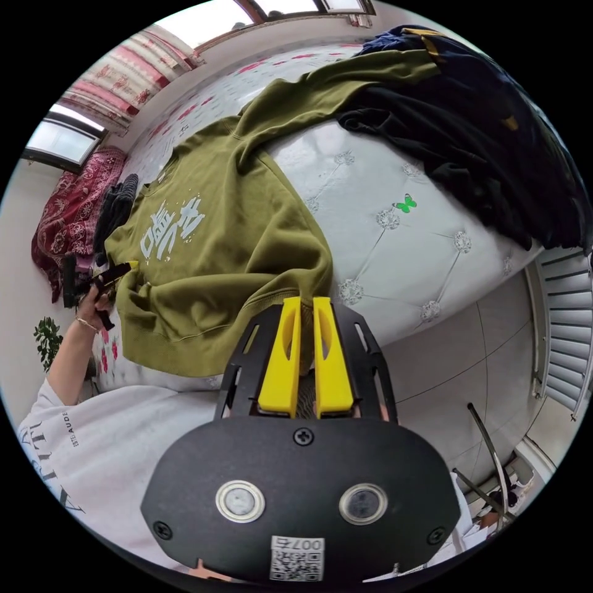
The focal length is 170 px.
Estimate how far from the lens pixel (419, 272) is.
212 millimetres.
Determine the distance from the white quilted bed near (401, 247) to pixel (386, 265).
38 millimetres.
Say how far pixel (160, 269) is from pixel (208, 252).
193 millimetres.
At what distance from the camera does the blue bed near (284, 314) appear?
Not in view.
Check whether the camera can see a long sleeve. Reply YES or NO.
YES.
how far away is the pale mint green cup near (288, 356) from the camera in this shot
Not visible.
